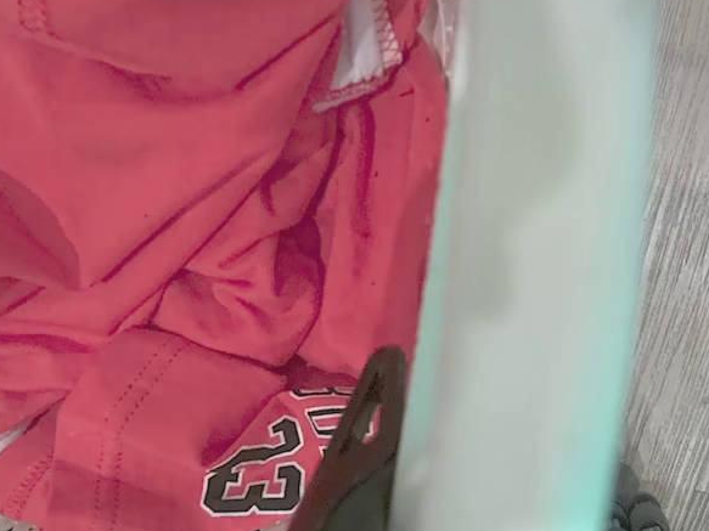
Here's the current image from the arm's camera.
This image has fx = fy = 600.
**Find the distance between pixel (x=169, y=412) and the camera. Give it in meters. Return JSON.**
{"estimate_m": 0.165}

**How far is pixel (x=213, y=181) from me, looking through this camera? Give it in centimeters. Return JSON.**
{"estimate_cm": 14.5}

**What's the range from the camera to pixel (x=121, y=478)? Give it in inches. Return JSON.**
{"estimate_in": 6.6}

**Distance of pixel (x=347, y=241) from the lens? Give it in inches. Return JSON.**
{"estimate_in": 6.6}

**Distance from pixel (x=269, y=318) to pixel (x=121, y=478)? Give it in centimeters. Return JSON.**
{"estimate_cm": 5.7}

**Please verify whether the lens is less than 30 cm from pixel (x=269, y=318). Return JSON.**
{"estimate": true}

